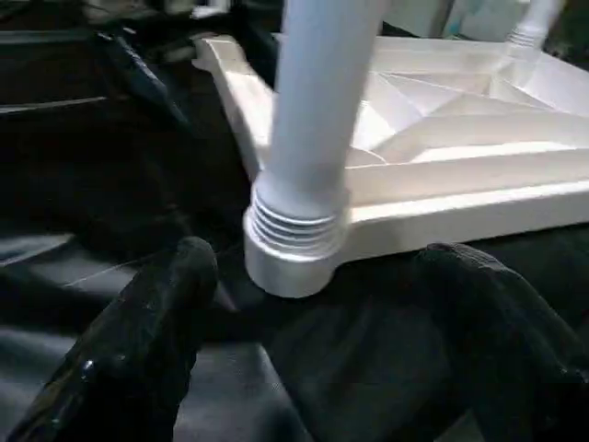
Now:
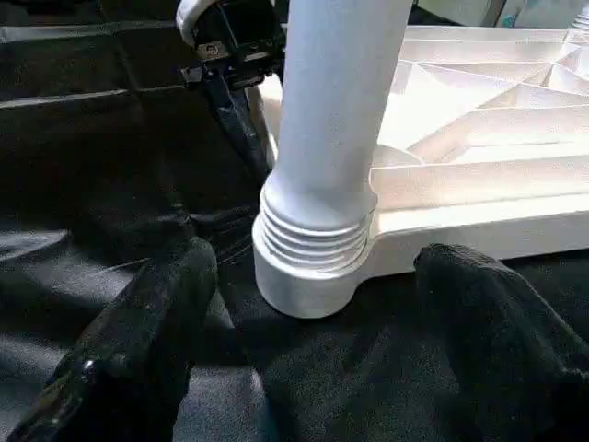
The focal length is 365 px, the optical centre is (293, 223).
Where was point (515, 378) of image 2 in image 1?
on the gripper
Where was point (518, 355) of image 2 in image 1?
on the gripper
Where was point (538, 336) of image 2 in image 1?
on the gripper
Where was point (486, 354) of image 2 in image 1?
on the gripper
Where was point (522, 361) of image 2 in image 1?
on the gripper
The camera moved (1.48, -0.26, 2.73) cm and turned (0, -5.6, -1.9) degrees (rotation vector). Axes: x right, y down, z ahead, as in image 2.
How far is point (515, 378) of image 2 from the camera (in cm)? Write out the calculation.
In image 1: it moves with the camera, so can't triangulate
Estimated depth ≈ 6.5 cm
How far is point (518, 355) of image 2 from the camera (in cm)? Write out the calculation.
In image 1: it moves with the camera, so can't triangulate
Estimated depth ≈ 6.5 cm
